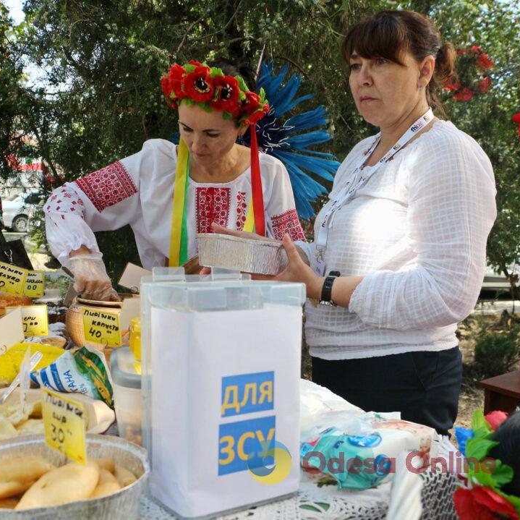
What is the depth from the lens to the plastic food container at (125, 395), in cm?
99.3
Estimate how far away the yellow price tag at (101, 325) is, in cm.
153.1
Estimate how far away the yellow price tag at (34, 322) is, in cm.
174.1
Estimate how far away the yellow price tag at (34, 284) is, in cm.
216.0
